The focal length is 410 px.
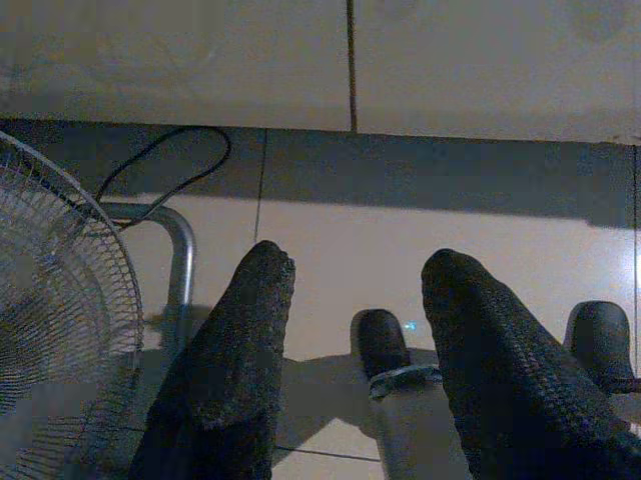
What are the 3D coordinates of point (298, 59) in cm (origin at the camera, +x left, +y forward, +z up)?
(2.3, 42.1, 18.6)

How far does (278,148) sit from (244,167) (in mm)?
63

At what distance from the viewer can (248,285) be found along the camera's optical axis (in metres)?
0.082

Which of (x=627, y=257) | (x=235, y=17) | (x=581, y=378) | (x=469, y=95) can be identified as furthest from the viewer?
(x=627, y=257)

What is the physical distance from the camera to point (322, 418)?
0.614 m

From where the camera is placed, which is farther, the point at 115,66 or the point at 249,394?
the point at 115,66

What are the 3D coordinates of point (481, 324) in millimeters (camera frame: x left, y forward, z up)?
(-28, 73, -15)

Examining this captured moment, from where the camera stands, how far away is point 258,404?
2.60 inches

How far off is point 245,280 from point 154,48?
42.8cm

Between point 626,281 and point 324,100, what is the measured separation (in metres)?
0.504

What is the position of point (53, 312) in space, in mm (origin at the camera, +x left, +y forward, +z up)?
(349, 534, -94)

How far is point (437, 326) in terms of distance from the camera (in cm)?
9.6

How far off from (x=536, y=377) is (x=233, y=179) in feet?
2.116

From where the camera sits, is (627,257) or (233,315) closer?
(233,315)

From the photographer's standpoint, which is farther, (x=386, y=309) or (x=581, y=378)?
(x=386, y=309)

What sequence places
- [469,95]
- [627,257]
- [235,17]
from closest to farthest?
[235,17] → [469,95] → [627,257]

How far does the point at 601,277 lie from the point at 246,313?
2.208 feet

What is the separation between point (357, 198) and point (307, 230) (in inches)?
3.63

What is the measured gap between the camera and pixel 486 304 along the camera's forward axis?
0.246 feet

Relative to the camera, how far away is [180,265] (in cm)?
64.0

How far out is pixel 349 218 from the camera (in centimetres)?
64.6

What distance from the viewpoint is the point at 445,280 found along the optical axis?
9.2cm

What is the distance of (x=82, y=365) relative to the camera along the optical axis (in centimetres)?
52.8
